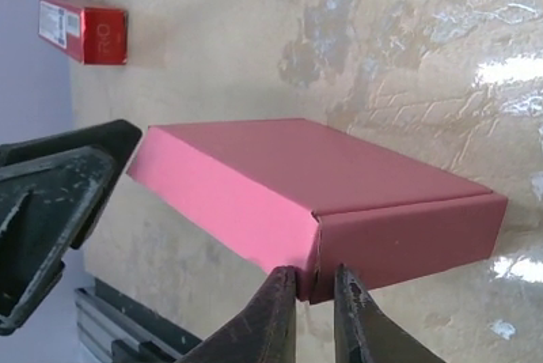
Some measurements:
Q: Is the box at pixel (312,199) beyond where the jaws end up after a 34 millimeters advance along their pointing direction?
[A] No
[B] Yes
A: A
